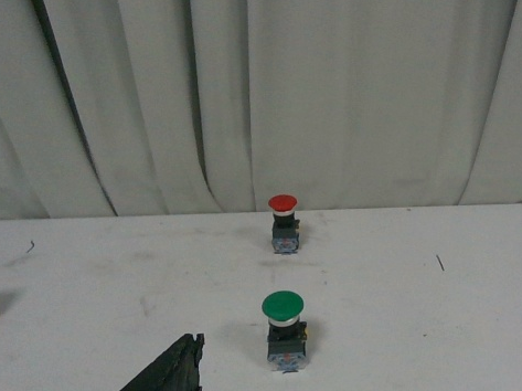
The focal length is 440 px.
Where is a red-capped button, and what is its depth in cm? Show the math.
Location: (279, 203)
Edges: (268, 203), (296, 203)
Size in the image = 296 - 268 = 28 px
Actual size: about 3.6 cm
Depth = focal length * actual size / size in the image = 440 * 3.6 / 28 = 56.6 cm
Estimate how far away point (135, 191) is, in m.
0.685
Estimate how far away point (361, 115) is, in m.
0.620
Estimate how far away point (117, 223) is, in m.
0.694
